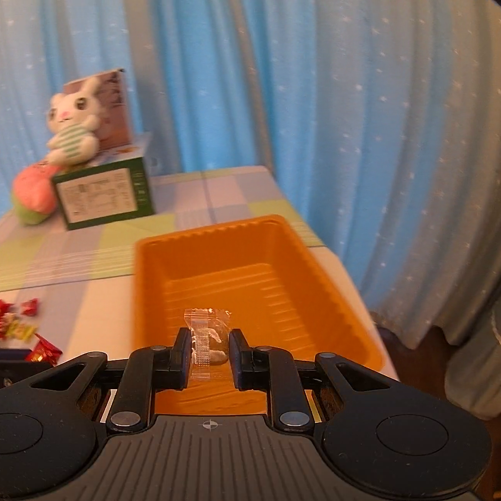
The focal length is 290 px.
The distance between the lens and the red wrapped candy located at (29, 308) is 37.5 centimeters.
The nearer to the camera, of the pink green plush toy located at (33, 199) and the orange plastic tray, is the orange plastic tray.
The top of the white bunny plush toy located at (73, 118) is 27.0 centimeters above the table.
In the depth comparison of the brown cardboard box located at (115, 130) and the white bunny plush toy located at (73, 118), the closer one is the white bunny plush toy.
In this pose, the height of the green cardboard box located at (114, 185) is 12.5 centimeters.
